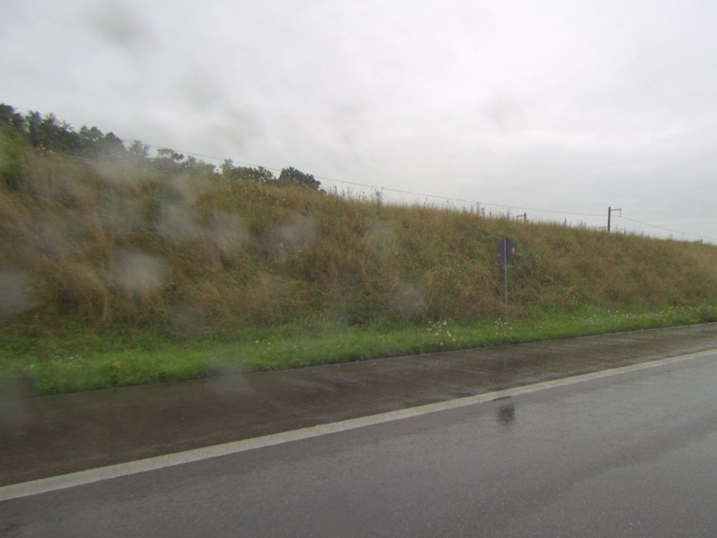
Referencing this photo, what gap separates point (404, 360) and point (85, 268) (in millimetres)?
6484

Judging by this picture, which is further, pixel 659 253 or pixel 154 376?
pixel 659 253

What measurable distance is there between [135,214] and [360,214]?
757 cm

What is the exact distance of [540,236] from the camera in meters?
24.7

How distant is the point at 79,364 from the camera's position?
8.00 metres

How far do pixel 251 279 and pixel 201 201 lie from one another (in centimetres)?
363

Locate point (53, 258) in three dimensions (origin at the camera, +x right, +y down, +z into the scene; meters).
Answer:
(-6.13, -0.20, 11.54)

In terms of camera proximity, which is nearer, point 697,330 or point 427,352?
point 427,352

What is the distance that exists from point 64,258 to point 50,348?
2.49 meters

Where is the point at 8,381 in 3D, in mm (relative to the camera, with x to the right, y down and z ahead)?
(-4312, 1344, 7099)

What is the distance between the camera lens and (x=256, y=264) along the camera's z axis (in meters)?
14.6

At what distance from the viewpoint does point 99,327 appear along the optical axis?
35.5 feet

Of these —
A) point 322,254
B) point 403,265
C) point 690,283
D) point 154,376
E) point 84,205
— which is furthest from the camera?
point 690,283

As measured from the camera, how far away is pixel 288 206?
17.8 m

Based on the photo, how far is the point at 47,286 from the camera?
10.9m

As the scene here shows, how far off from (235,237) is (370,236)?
17.0 feet

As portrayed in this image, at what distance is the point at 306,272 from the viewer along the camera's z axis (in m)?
15.2

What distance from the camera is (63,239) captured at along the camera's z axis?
12.4m

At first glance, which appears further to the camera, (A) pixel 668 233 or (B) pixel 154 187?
(A) pixel 668 233

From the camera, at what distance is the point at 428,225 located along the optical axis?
2135cm

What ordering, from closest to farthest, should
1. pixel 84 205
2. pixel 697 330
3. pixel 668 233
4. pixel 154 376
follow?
1. pixel 154 376
2. pixel 84 205
3. pixel 697 330
4. pixel 668 233

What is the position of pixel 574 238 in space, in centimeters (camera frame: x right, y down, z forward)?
(1089, -147, 2649)

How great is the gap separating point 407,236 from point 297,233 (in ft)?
16.3
